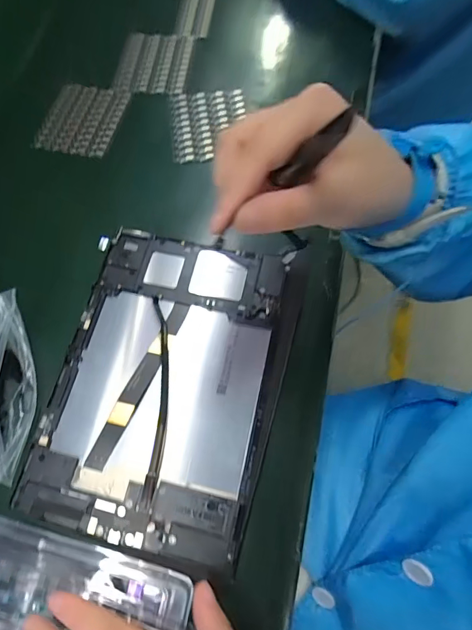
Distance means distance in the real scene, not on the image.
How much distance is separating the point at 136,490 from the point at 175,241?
0.204 metres

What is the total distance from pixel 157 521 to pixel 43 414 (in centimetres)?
10.8

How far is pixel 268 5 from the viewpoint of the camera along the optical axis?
624 mm

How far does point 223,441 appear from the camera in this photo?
0.264 meters

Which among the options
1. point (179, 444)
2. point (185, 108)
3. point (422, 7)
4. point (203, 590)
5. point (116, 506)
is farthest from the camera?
point (422, 7)

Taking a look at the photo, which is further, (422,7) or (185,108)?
(422,7)

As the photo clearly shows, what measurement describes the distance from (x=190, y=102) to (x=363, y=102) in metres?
0.232

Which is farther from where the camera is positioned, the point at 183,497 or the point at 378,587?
the point at 378,587

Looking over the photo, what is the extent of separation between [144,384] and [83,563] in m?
0.124

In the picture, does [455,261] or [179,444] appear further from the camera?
[455,261]

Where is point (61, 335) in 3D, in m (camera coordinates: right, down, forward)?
(-0.287, 0.041, 0.618)

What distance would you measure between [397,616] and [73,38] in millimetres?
1060

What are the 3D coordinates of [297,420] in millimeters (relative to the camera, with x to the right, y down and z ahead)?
(55, 113, 412)

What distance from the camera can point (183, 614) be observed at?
20.2 centimetres

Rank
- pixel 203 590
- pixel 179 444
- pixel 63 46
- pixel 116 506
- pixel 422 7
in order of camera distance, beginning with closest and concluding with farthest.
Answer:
pixel 203 590 < pixel 116 506 < pixel 179 444 < pixel 422 7 < pixel 63 46

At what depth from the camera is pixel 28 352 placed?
0.930ft

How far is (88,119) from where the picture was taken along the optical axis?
1.499 ft

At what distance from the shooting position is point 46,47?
917 mm

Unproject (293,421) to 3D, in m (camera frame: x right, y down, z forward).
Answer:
(0.051, 0.114, 0.412)

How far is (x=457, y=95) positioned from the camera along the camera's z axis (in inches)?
28.14

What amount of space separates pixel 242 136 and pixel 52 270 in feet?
1.506

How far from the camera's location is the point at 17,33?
0.902m

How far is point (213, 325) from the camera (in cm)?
31.7
